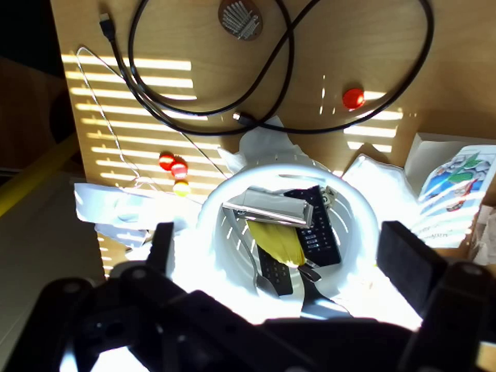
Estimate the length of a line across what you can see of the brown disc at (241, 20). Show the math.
Physical size ≈ 6.2 cm
Opposite edges: (219, 20), (262, 20)
Size in pixels = 262 − 219 = 43 px
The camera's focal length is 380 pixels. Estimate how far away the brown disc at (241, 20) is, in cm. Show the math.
Depth = focal length × physical size / size in pixels = 380 × 6.2 / 43 = 54.8 cm
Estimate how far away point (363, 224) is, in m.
0.523
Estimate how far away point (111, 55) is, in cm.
61.8
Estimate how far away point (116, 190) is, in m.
0.756
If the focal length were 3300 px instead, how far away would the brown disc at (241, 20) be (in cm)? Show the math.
Depth = focal length × physical size / size in pixels = 3300 × 6.2 / 43 = 475.8 cm
